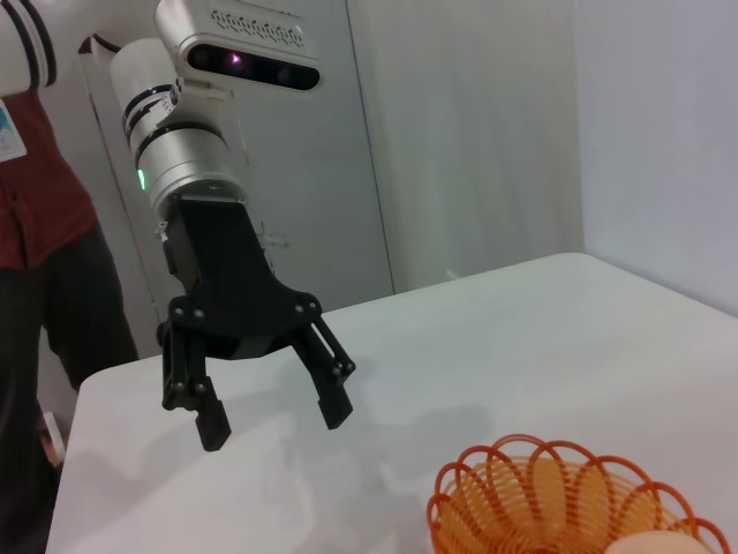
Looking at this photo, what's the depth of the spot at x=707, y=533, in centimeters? 41.5 centimeters
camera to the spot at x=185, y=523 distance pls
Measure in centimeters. 48.2 centimeters
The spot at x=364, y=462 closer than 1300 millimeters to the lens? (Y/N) Y
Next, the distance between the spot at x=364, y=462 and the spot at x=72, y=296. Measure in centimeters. 87.4 centimeters
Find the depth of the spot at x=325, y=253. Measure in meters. 2.313 meters
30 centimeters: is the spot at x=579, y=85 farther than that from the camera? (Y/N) Y
